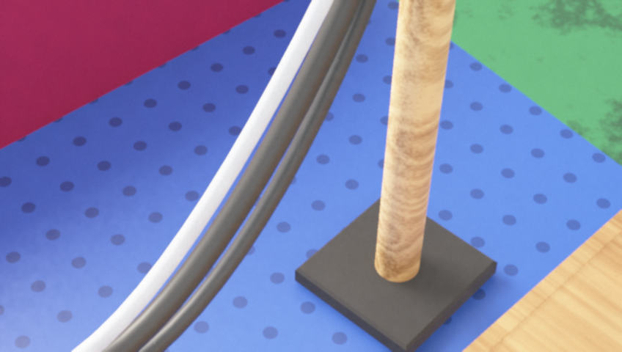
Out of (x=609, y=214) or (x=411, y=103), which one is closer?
(x=411, y=103)

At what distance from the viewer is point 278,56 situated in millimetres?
1009

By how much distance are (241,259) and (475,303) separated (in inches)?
9.46

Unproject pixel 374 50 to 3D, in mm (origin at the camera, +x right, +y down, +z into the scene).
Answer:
(51, -101, 1016)

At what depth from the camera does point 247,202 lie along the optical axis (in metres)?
0.63

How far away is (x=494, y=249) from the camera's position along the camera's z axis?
2.886 feet

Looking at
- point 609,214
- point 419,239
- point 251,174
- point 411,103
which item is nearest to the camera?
point 251,174

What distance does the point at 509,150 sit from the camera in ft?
3.10

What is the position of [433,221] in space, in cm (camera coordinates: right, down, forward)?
(8.5, 3.2, 87.6)

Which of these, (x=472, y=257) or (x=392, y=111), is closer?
(x=392, y=111)

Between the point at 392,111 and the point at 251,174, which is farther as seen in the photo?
the point at 392,111

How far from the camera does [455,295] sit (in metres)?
0.83

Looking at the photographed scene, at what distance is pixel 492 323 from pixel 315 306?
0.12 m

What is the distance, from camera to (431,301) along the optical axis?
829 mm

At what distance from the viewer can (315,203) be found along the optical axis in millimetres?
905

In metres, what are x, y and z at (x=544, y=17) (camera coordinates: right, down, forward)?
(0.412, -0.278, 2.240)

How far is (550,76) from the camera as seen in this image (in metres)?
2.14

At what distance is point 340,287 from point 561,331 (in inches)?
10.89

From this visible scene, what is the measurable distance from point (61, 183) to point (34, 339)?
5.35 inches

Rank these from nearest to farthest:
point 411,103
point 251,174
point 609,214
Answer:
point 251,174, point 411,103, point 609,214

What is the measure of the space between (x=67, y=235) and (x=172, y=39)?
193 millimetres

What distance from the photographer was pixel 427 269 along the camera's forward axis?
0.85 metres

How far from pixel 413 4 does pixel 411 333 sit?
238 millimetres
